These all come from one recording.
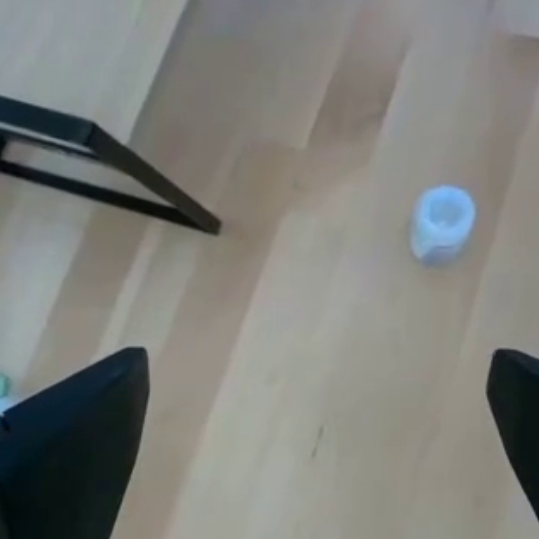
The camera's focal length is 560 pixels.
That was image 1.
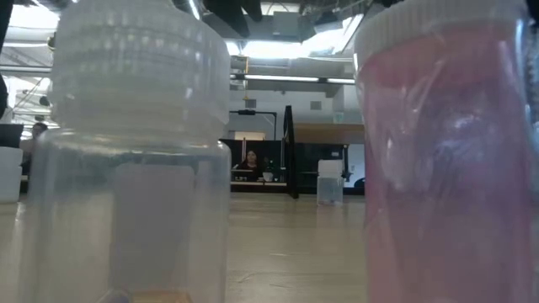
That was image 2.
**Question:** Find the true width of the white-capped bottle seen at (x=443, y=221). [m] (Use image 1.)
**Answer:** 0.033m

